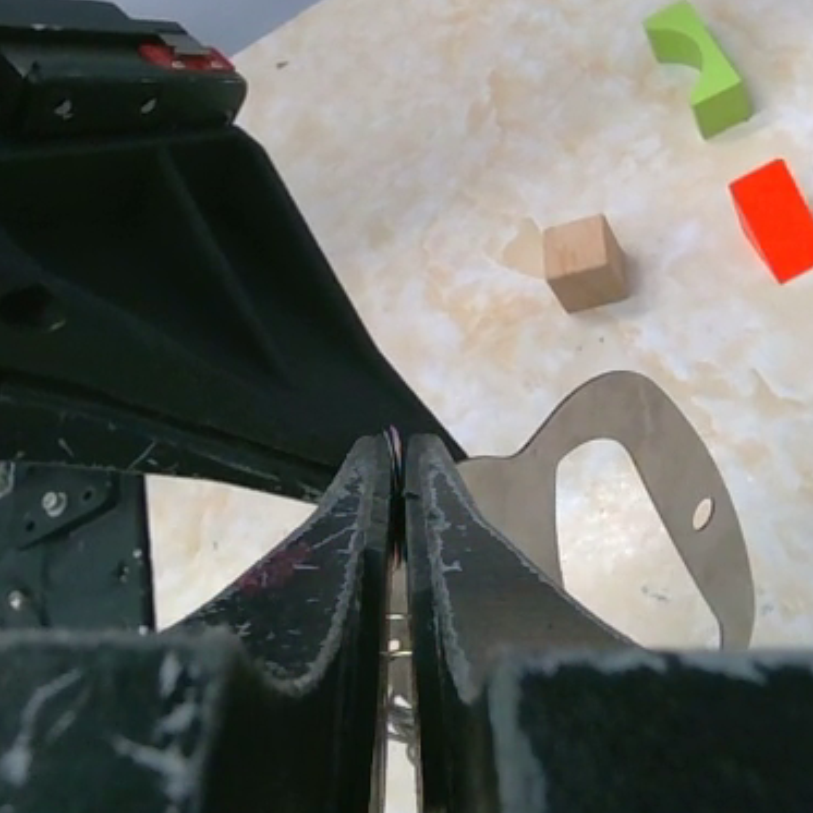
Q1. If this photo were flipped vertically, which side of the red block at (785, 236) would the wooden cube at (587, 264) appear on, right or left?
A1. left

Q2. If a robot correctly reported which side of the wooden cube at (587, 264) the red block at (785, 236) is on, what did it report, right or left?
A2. right

